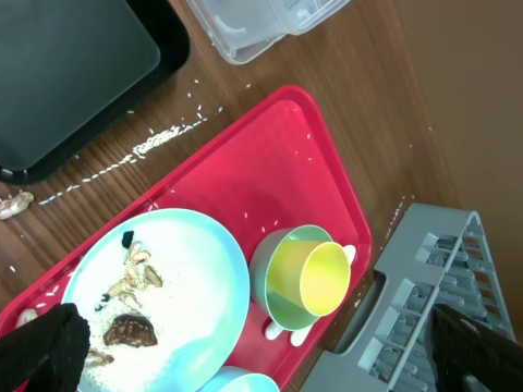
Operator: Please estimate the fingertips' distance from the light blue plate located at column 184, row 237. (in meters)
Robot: Right now, the light blue plate located at column 184, row 237 is 0.254 meters from the gripper tips.
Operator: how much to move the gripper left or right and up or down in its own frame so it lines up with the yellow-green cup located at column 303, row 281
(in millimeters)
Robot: To line the gripper up with the yellow-green cup located at column 303, row 281 in its own frame, it should move 49 millimeters right and 168 millimeters down.
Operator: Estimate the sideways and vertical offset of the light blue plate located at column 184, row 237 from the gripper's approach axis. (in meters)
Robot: The alignment correction needed for the light blue plate located at column 184, row 237 in gripper coordinates is 0.069 meters left and 0.113 meters down.
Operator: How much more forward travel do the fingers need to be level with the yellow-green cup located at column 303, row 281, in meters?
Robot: The forward distance from the fingertips along the gripper's axis to the yellow-green cup located at column 303, row 281 is 0.220 meters.
